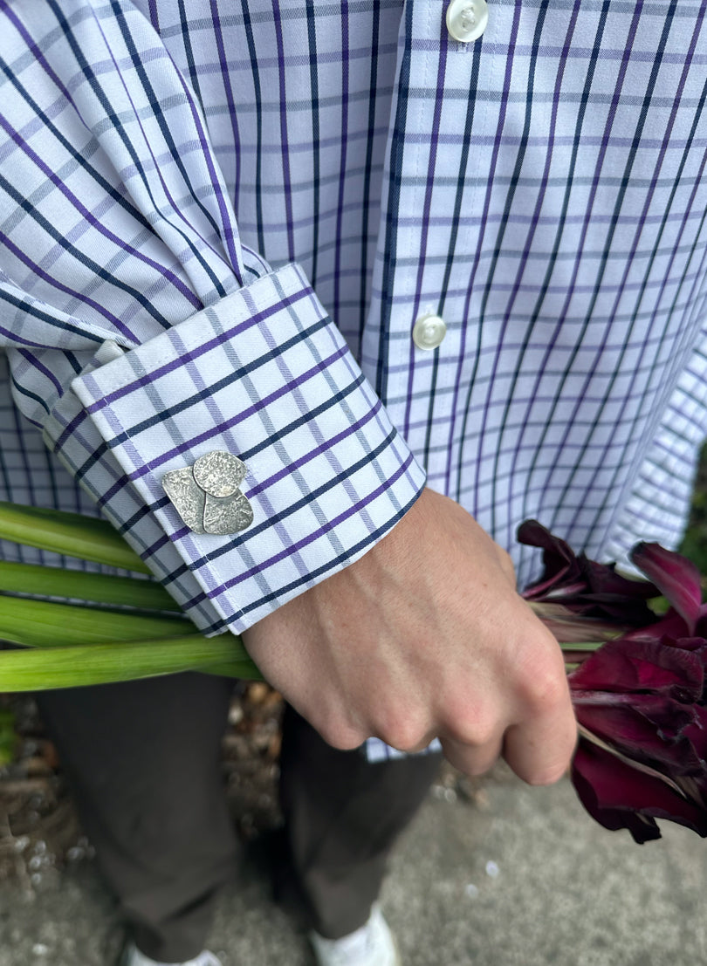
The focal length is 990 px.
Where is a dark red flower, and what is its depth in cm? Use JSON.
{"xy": [585, 581], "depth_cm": 33.7}
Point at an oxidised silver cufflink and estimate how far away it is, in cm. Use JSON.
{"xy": [210, 494], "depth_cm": 26.6}
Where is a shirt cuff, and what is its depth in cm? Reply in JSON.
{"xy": [256, 418], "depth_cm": 26.7}
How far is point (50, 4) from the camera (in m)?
0.24
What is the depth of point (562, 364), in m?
0.34
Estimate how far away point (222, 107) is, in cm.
29.0
